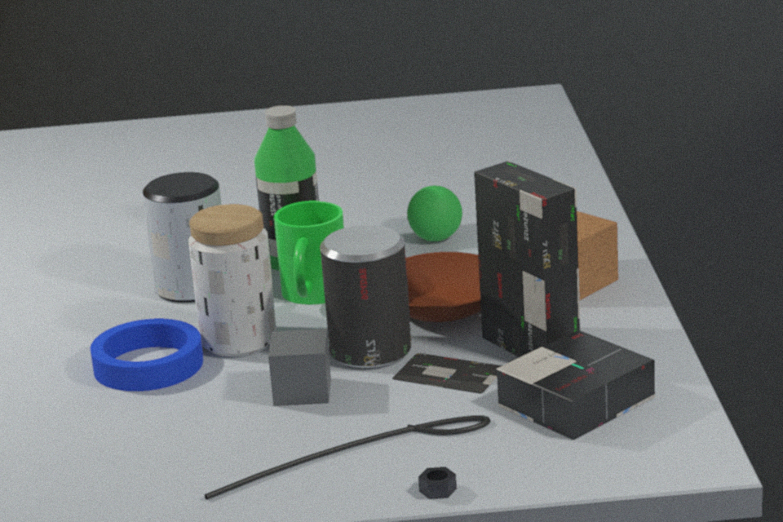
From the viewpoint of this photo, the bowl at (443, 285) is 1.8 m away.
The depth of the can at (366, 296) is 1.6 m.
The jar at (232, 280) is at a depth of 1.6 m.
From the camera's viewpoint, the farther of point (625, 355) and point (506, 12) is point (506, 12).
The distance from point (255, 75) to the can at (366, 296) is 3.1 m.
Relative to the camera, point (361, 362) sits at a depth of 1.6 m.
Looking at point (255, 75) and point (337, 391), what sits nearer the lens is point (337, 391).
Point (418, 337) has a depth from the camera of 1.7 m.
